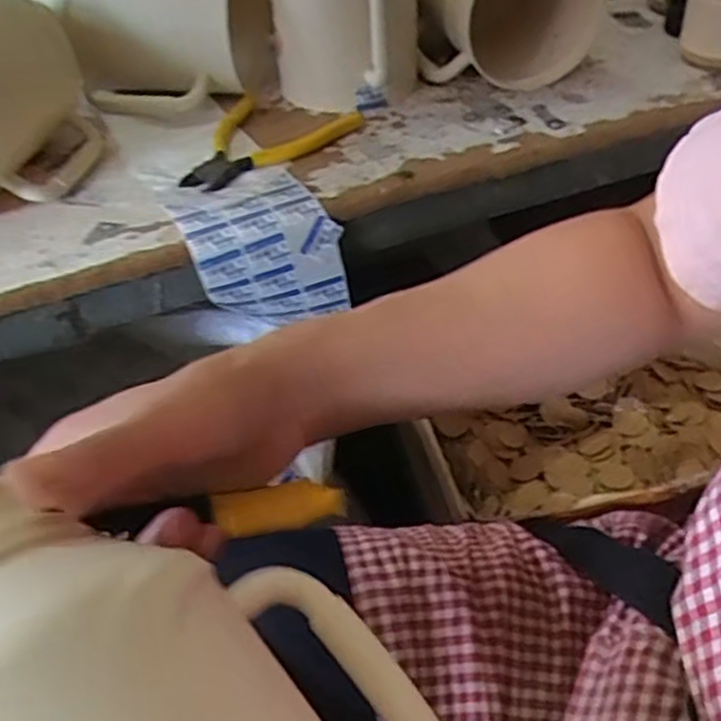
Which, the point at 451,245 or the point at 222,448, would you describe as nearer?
the point at 222,448

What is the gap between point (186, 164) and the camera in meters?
0.641

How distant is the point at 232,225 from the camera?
0.558 m

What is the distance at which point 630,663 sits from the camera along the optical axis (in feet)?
1.221

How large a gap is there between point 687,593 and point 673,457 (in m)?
0.438

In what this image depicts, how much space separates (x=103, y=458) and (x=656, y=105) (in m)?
0.629

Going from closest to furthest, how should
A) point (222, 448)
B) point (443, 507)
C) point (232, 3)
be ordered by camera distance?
point (222, 448), point (232, 3), point (443, 507)

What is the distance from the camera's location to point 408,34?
68.5 centimetres

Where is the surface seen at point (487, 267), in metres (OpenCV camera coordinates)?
(0.063, -0.046, 0.377)

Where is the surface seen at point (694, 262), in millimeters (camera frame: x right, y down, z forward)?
(146, -43, 329)

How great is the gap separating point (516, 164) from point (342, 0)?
9.10 inches

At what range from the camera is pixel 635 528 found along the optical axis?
479 mm

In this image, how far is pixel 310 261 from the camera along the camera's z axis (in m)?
0.577

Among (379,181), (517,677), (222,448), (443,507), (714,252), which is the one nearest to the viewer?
(222,448)

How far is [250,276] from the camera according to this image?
1.854 feet

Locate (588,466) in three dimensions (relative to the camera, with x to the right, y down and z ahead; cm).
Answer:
(21.2, 9.9, 70.4)

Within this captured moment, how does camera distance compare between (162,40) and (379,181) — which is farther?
(162,40)

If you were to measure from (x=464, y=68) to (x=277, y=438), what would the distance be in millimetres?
542

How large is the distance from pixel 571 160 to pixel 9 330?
0.464m

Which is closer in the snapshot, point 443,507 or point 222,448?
point 222,448

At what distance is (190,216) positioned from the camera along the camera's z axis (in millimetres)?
569

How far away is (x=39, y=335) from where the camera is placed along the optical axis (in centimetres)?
53.9

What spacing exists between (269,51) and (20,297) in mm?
437
